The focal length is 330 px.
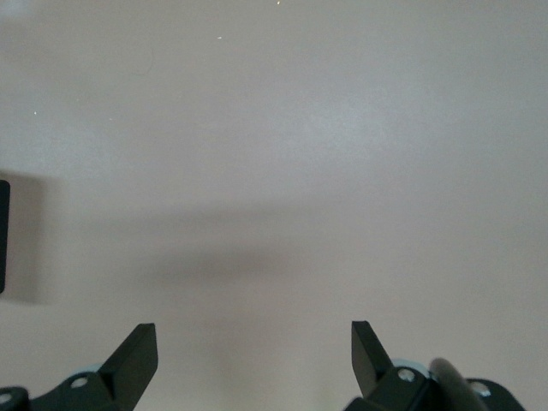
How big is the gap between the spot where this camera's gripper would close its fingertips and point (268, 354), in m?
0.52

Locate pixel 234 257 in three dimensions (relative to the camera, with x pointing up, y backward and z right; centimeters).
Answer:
(-9.3, -61.3, -7.8)

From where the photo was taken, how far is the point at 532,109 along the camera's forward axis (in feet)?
1.81

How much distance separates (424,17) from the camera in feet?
1.78

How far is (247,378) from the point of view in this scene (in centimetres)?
64.2

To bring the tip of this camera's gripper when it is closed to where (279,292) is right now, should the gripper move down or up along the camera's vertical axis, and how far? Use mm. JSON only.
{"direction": "down", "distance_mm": 100}

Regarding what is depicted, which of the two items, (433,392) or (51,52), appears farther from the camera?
(51,52)

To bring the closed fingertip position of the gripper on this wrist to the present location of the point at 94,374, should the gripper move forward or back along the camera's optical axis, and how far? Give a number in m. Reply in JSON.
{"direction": "back", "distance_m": 0.058}

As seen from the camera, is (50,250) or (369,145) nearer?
(369,145)

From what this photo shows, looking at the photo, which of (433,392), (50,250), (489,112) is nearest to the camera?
(433,392)

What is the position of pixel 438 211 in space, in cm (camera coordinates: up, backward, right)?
(-0.7, -58.3, 28.7)

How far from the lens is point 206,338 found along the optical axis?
63.6 centimetres

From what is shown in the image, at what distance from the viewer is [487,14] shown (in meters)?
0.54

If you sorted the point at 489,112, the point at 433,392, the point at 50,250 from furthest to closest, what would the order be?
the point at 50,250, the point at 489,112, the point at 433,392

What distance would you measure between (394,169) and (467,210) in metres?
0.15

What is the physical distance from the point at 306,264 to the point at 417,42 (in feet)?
1.39

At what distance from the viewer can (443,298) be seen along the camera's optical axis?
0.60m

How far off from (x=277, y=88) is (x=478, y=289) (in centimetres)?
50.9

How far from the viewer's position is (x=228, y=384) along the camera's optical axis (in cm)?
64.5

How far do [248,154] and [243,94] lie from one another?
0.10m

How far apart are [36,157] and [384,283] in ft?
2.24

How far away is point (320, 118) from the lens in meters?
0.57

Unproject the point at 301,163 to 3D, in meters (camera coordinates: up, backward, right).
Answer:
(0.077, -0.585, 0.045)

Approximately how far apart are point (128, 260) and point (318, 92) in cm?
46.3

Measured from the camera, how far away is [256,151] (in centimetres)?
58.6

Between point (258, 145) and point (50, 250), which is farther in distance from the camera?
point (50, 250)

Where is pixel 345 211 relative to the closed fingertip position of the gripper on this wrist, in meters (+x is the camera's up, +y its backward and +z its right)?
(0.052, -0.428, 0.134)
